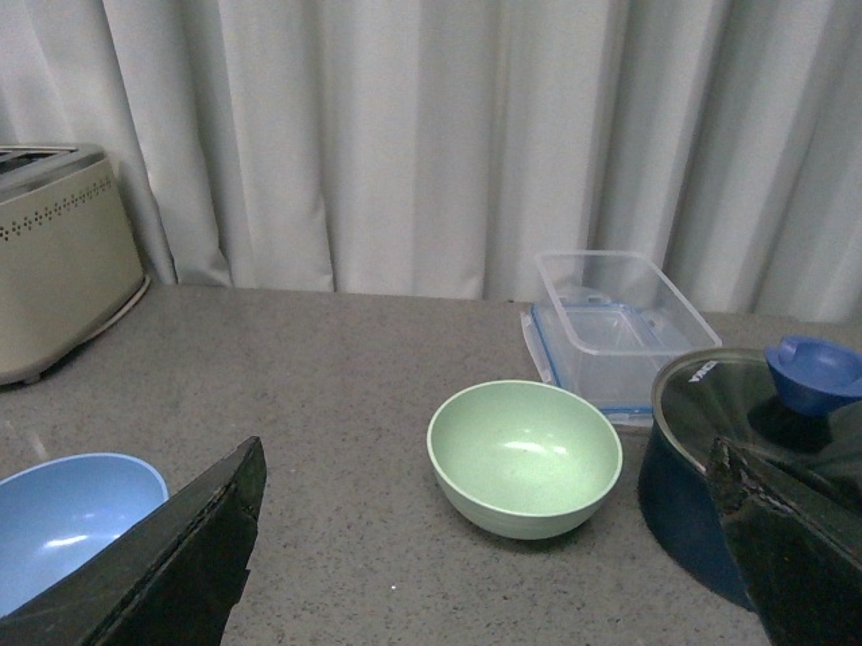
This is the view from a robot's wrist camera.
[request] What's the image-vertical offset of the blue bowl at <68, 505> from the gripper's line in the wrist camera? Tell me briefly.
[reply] The blue bowl at <68, 505> is 216 millimeters down.
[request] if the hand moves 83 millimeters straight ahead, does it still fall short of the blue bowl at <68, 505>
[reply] yes
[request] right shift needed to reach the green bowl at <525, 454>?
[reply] yes
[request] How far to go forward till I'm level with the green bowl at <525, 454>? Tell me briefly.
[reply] Close to 246 millimeters.
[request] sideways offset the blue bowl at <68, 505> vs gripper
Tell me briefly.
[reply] From here, 257 millimeters left.
